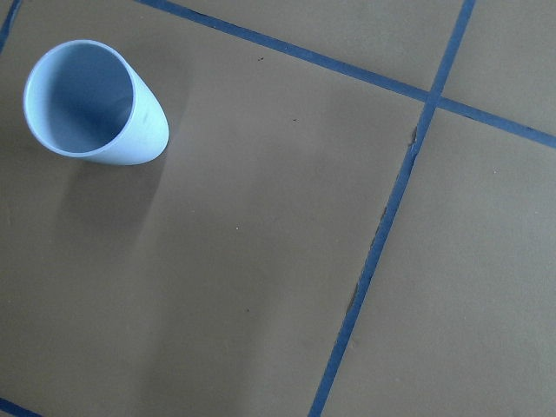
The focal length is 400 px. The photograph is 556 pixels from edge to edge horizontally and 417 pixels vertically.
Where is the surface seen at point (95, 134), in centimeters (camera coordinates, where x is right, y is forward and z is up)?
(-15.8, 34.6, 6.3)

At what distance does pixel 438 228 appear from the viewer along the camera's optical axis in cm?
35.3

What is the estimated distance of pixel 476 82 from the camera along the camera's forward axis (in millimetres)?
358

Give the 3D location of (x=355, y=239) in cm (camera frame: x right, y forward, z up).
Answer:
(6.8, 35.6, -2.9)

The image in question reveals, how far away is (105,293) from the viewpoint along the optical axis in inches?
14.32

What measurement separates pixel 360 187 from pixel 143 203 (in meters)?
0.196

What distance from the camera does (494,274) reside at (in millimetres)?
349

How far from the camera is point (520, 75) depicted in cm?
35.7

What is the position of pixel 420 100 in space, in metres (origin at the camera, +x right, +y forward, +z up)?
(0.127, 0.360, 0.096)

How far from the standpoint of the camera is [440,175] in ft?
1.166

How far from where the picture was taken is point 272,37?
0.369 meters

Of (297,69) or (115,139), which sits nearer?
(115,139)

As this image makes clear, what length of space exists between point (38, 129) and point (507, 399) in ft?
1.398

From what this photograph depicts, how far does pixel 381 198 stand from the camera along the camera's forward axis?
35.7 centimetres

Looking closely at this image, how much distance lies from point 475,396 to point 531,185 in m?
0.189

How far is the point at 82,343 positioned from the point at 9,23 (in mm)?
311

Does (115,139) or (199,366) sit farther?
(199,366)

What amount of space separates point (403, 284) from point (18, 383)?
1.175 ft

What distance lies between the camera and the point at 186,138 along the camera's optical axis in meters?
0.368

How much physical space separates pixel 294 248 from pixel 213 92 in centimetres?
16.0
